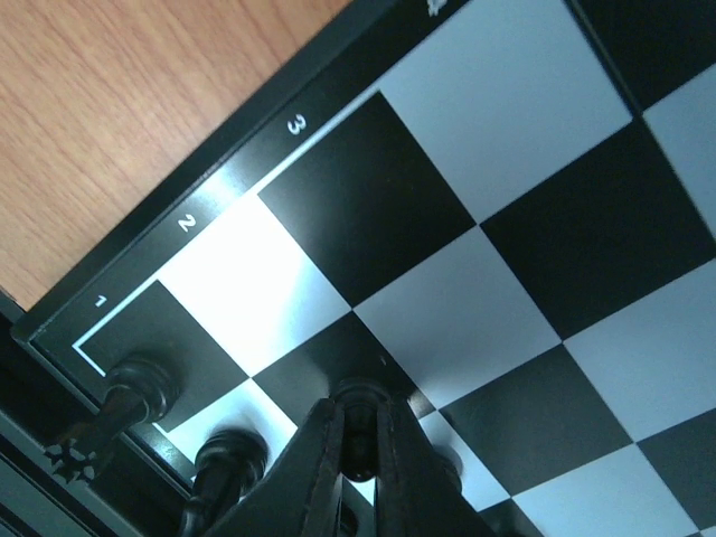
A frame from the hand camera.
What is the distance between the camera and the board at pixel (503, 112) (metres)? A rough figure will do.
Roughly 0.08 metres from the viewpoint.
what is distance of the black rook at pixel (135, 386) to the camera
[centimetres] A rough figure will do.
Roughly 10 centimetres from the viewpoint.
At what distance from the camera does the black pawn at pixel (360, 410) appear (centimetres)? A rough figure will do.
Estimated at 9 centimetres.
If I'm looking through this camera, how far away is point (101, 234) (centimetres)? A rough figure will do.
About 11 centimetres.
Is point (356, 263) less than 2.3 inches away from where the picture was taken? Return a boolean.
False
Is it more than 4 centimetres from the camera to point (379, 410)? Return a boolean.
True
